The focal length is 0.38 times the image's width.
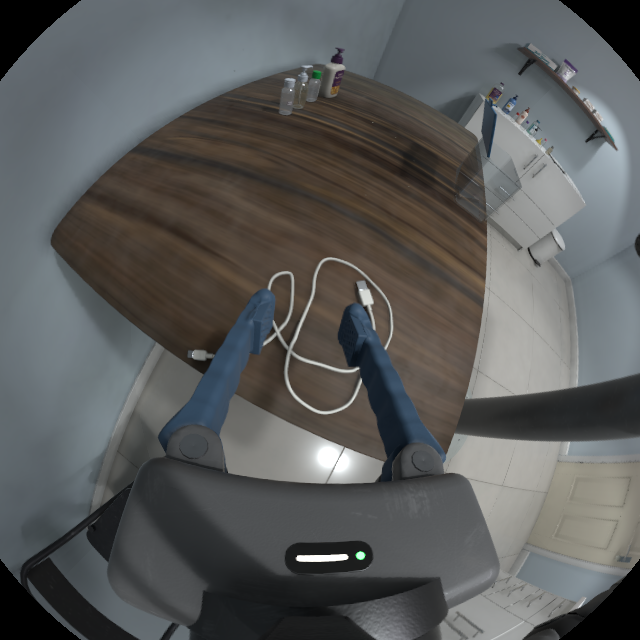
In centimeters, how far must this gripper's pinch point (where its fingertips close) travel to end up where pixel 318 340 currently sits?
8.9

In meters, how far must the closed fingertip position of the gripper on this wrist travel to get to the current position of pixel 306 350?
0.087

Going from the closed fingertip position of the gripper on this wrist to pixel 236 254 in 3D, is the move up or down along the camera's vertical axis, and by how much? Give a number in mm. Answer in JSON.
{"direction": "up", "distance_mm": 77}

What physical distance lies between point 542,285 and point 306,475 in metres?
2.534

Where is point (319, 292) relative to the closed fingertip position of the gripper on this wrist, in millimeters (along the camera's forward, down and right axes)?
(103, -30, 9)

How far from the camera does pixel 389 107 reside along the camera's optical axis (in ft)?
1.686

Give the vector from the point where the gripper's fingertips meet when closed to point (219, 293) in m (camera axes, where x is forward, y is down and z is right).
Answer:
(0.079, -0.028, -0.105)

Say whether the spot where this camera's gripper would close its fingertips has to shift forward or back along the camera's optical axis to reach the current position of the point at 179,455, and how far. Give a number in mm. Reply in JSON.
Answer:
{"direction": "back", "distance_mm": 122}

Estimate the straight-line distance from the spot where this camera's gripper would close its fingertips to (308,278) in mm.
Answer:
115

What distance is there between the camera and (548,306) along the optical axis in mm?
1548

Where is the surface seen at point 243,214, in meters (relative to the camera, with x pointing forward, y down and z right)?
(0.292, -0.142, -0.103)

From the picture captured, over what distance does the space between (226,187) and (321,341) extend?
26.4 cm

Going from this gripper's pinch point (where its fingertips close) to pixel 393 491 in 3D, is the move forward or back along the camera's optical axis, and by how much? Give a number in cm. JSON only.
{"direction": "back", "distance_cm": 12.7}

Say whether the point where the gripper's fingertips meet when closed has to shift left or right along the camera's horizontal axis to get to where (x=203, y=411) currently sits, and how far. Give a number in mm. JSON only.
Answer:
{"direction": "left", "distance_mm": 32}

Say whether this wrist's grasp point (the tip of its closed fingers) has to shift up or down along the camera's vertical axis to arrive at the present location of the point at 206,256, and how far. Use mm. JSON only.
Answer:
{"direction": "up", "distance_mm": 75}

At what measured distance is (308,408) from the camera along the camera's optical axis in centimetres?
23.6

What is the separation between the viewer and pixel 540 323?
1440 millimetres

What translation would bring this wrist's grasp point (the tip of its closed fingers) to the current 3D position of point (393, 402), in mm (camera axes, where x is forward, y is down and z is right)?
(-77, 39, 42)

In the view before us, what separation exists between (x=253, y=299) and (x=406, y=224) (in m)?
0.295

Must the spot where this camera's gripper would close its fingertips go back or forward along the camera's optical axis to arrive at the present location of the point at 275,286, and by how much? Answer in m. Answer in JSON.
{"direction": "forward", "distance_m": 0.094}
